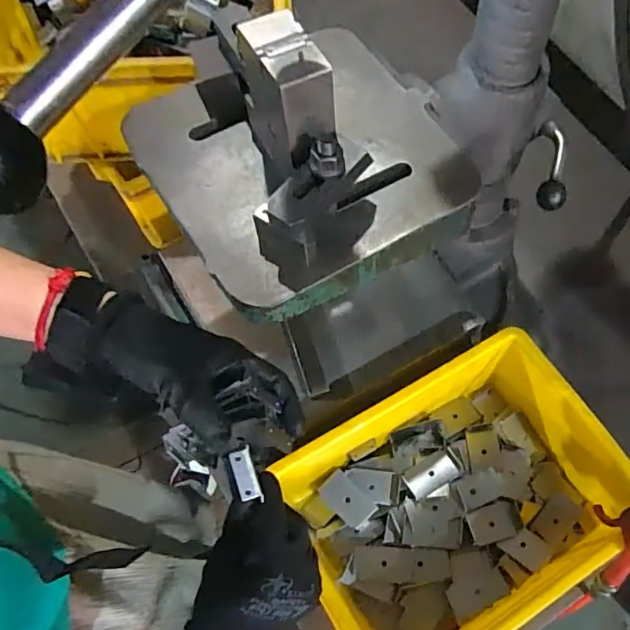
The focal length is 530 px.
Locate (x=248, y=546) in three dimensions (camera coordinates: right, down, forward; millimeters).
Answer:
(-41, 150, 326)

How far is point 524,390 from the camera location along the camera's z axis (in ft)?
2.001

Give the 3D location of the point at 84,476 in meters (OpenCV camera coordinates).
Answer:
(-0.288, 0.215, 0.702)

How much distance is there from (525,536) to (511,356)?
213mm

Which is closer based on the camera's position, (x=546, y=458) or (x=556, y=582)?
(x=556, y=582)

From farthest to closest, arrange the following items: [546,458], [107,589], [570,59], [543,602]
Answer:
[570,59], [546,458], [107,589], [543,602]

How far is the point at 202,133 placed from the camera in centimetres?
53.7

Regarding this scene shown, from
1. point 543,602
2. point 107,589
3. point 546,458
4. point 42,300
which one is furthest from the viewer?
point 546,458

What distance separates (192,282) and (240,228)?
0.267 meters

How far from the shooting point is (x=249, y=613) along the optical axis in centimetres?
30.4

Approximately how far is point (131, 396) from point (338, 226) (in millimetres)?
1061

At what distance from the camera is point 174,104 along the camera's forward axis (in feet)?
1.834

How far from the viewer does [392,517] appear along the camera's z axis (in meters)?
0.568

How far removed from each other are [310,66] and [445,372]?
0.313m

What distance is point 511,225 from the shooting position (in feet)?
2.300

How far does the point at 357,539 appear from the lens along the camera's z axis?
57.0 cm

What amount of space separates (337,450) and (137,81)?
44.1 cm

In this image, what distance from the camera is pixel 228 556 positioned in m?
0.329

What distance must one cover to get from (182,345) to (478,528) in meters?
0.382

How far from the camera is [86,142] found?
731 millimetres

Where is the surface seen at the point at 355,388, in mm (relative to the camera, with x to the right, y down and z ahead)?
(52, 92, 623)

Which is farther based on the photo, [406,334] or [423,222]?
[406,334]

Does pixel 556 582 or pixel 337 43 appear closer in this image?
pixel 556 582
